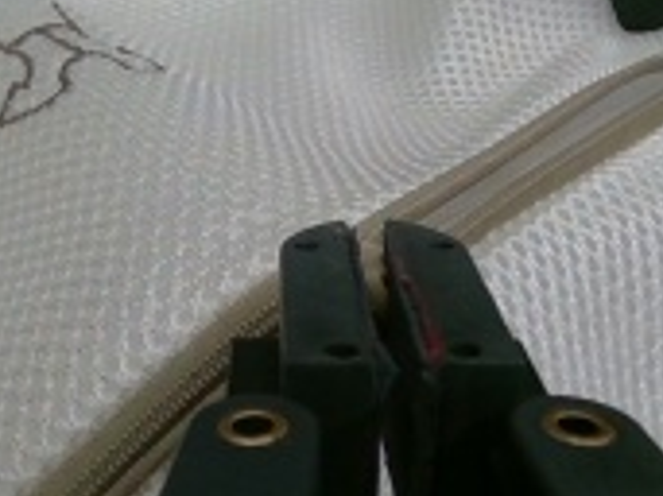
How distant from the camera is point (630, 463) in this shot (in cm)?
7.2

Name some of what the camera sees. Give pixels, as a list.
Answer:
- zip (606, 122)

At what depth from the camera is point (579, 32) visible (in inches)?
10.22

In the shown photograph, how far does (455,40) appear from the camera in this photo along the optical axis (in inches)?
10.36

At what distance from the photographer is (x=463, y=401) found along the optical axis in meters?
0.08

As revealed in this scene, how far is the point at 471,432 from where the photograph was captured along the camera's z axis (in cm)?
8.2

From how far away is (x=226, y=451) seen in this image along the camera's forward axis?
0.235 feet
